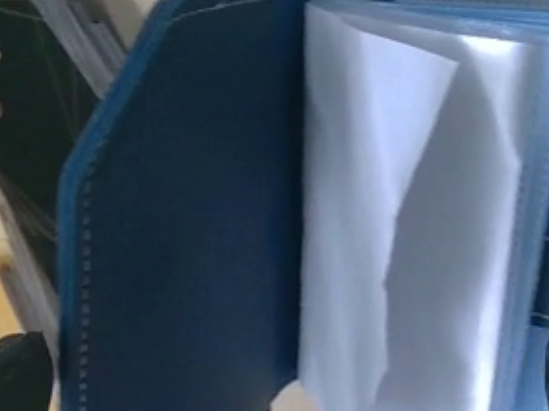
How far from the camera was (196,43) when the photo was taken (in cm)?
15.6

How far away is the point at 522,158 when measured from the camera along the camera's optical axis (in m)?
0.151

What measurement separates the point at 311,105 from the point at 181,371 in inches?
2.43

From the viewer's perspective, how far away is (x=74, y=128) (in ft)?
0.728

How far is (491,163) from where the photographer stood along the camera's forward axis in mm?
153

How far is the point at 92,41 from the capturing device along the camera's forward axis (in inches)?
9.19

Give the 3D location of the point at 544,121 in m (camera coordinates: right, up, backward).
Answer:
(0.050, 0.015, -0.150)

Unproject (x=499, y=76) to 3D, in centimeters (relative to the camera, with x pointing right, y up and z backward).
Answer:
(4.1, 2.3, -14.8)

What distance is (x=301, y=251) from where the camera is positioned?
191 mm

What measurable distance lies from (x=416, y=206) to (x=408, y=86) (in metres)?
0.024

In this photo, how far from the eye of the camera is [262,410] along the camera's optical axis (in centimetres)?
19.2

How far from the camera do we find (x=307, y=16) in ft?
0.577

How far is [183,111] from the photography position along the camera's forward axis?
156mm

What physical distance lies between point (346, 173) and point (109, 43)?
99 millimetres

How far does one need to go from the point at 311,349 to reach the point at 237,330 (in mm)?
25

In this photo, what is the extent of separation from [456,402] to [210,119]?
77 millimetres

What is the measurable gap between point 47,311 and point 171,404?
0.130 m

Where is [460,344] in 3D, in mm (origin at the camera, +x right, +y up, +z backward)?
(38, -28, -166)
